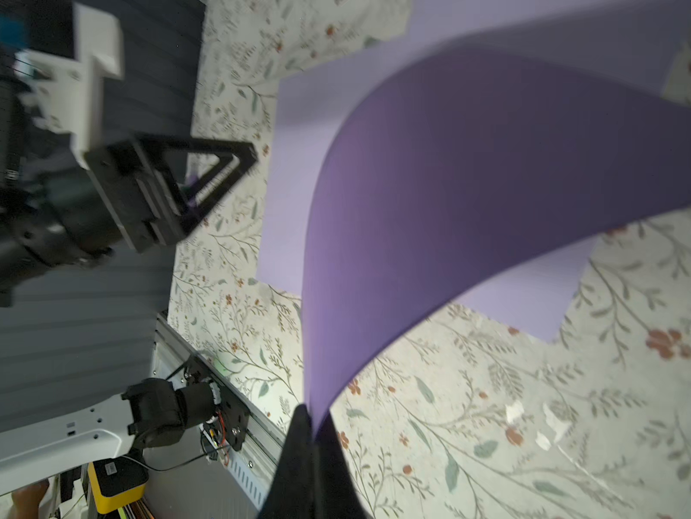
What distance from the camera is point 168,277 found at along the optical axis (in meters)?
0.693

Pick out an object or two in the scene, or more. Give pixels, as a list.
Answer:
- sheet [496,180]

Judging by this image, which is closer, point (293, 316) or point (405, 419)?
point (405, 419)

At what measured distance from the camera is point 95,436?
13.43 inches

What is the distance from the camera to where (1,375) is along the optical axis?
18.95 inches

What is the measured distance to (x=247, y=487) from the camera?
0.449 meters

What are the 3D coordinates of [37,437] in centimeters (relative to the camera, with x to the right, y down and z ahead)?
(-35.6, 19.3, 30.2)

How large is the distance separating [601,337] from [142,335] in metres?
0.823

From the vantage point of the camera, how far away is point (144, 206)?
18.5 centimetres

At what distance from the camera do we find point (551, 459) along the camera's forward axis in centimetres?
23.8

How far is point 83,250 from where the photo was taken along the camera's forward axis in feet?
0.612

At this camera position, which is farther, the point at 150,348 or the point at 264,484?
the point at 150,348

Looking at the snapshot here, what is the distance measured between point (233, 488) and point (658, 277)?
57.9cm

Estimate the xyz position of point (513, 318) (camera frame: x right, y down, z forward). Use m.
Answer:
(0.136, 0.045, 0.256)

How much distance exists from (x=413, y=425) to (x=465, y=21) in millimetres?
368

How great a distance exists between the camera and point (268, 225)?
1.465ft

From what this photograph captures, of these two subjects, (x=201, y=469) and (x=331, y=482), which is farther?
(x=201, y=469)

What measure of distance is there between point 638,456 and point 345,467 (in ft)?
0.820
